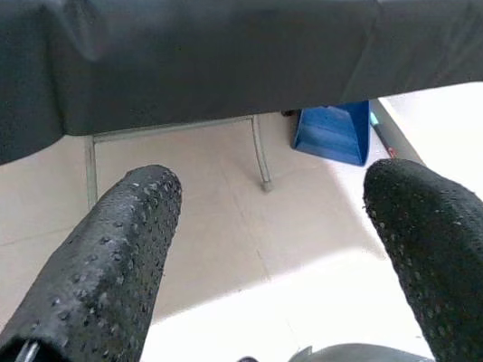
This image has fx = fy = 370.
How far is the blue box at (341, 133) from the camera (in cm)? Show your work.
Actual span ≈ 22.6 cm
Edge pixels: (296, 133), (369, 133)
Span in the image = 369 - 296 = 73 px
Distance from the camera = focal length · actual span / span in the image = 370 · 22.6 / 73 = 114.5 cm
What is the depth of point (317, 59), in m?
0.32
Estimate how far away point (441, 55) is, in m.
0.39
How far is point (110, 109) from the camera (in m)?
0.28
